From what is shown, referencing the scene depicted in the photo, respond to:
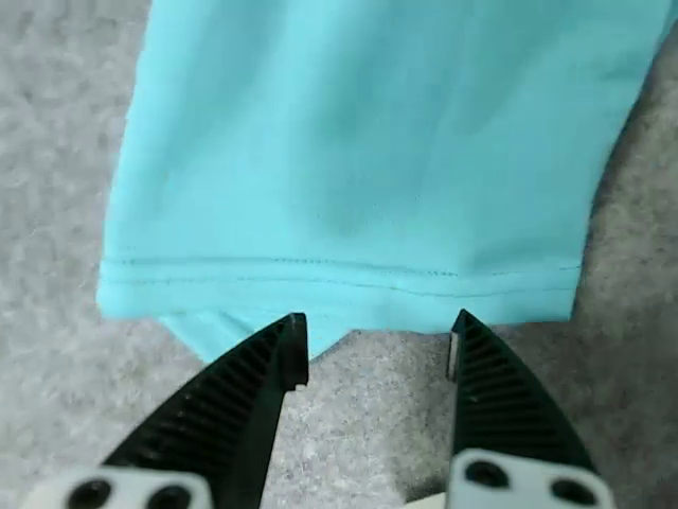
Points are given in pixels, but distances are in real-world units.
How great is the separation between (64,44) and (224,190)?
75 millimetres

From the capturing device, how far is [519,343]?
170mm

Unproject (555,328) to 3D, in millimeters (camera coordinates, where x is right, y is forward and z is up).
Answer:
(80, 167, -27)

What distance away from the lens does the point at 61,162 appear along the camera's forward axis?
0.179m

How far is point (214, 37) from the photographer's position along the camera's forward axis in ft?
0.508

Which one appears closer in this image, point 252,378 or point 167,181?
point 252,378

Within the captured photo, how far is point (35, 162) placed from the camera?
18.0 cm

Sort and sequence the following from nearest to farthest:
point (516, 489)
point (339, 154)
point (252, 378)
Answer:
point (516, 489)
point (252, 378)
point (339, 154)

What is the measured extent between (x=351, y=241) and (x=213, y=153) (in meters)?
0.056

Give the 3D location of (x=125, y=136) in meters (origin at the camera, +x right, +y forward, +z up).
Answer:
(-0.070, 0.170, 0.040)

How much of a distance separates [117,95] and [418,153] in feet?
0.350

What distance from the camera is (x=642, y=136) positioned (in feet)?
0.490

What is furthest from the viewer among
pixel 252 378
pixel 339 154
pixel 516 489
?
pixel 339 154

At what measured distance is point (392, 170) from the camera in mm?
155

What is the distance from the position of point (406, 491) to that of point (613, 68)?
168 mm

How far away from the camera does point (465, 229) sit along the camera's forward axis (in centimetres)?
15.3

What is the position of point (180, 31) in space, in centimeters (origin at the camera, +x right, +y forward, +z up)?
(-4.6, 15.5, 7.0)

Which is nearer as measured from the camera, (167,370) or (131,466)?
(131,466)

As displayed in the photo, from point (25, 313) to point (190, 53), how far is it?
0.127m

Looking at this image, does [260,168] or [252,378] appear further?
[260,168]

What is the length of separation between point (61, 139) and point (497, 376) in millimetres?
166

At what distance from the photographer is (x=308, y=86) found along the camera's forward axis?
0.493 feet

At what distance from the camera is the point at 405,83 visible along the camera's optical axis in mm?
148
